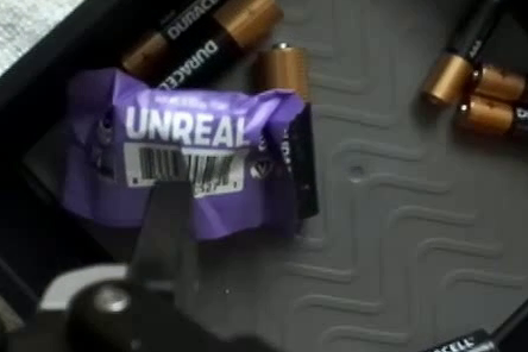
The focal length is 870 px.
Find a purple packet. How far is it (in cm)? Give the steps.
Position in the image: (151, 134)
Edge pixels: (68, 143), (286, 170)
Size in the image = sqrt((286 - 68)^2 + (170 - 143)^2) = 220 px
Actual size: about 5.8 cm
Depth = focal length * actual size / size in the image = 870 * 5.8 / 220 = 22.9 cm
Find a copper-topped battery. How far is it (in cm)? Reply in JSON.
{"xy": [447, 79], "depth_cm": 25.3}
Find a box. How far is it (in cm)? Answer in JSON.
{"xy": [473, 233], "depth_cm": 26.8}
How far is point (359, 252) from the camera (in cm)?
26.2
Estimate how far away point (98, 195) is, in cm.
22.8
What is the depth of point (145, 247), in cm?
13.0
